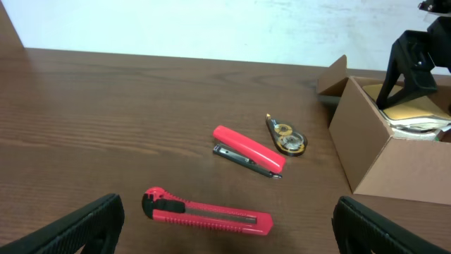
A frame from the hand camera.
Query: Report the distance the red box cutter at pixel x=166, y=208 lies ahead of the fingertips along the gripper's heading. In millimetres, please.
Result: 112 mm
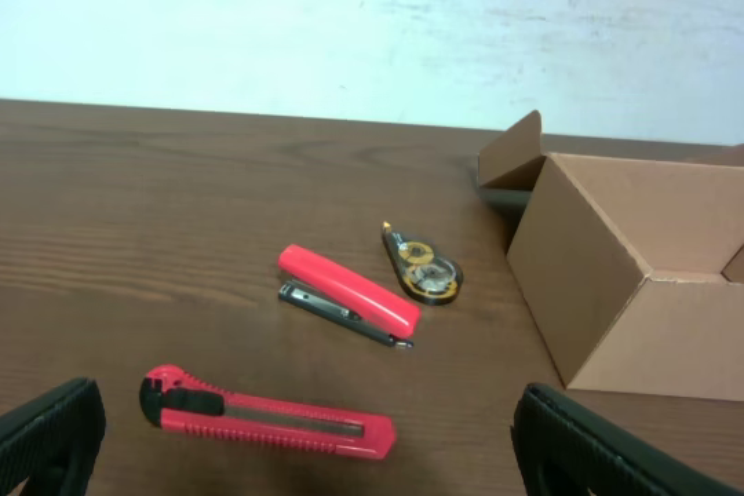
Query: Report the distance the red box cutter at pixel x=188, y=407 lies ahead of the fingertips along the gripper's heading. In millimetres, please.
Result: 112 mm
